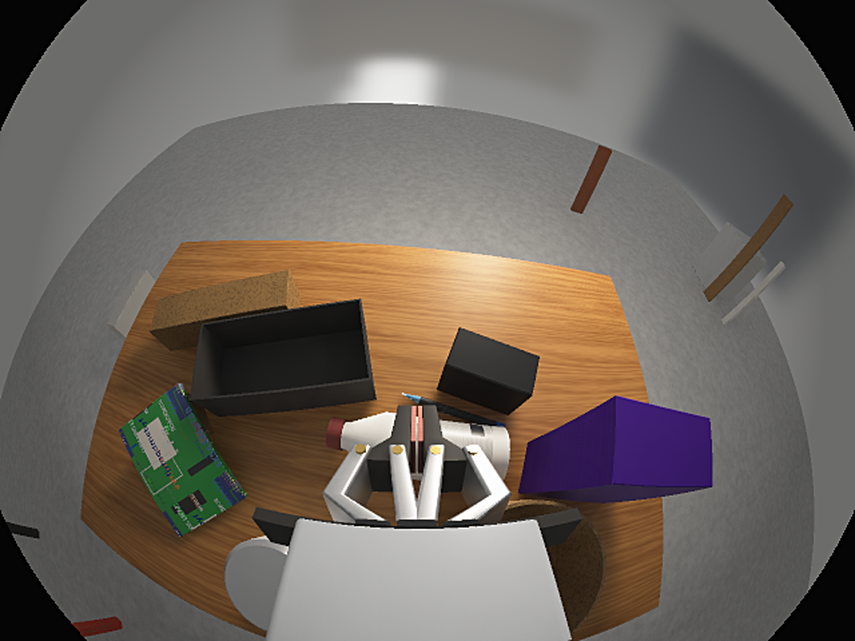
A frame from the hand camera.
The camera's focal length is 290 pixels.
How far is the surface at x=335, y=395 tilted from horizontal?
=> 90°
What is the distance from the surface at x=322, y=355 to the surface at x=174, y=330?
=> 20.1 cm
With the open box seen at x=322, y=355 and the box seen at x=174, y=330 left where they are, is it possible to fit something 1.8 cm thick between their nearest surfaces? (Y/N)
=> N
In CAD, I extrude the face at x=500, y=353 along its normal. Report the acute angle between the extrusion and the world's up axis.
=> 0°
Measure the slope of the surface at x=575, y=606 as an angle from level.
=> 89°
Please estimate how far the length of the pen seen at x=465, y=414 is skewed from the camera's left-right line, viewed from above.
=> 19°
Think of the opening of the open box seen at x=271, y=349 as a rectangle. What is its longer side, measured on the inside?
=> 18.5 cm
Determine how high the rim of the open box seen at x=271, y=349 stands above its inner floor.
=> 5.6 cm
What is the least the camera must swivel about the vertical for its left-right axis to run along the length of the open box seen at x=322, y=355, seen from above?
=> 13°
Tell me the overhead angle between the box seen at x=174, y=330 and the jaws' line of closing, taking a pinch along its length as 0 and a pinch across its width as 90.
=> 13°
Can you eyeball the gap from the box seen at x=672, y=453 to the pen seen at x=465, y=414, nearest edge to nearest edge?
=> 3.1 cm
